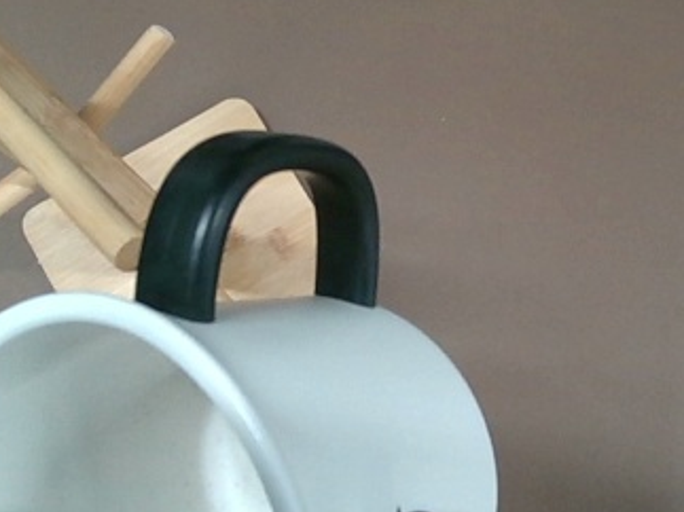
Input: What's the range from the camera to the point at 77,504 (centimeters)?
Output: 18.0 centimeters
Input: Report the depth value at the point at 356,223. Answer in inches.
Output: 6.8 inches
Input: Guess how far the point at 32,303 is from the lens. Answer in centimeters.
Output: 14.5 centimeters
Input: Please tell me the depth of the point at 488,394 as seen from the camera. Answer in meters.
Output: 0.503 meters
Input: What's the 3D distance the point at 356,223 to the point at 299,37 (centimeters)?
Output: 40.6 centimeters
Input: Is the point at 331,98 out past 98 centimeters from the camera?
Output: no
